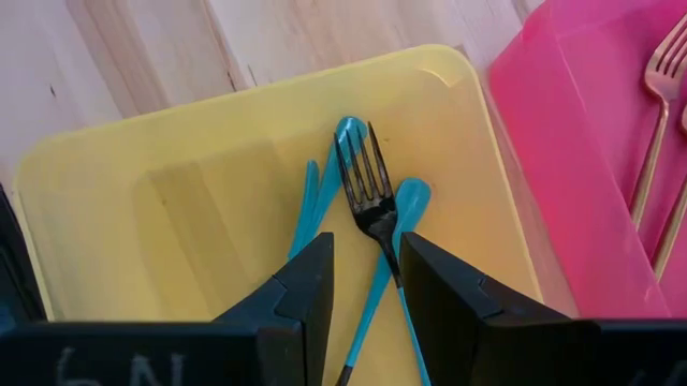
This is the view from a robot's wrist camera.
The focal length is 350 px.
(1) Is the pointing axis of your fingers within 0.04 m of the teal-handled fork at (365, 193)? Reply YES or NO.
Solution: YES.
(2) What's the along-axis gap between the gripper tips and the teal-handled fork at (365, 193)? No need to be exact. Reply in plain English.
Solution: Projected onto the approach axis, the distance from the fingertips to the teal-handled fork at (365, 193) comes to 9 cm.
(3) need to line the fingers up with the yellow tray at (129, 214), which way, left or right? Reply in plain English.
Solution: Compared with the jaws, the yellow tray at (129, 214) is off to the left.
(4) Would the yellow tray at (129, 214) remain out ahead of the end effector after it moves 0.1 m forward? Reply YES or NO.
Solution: NO.
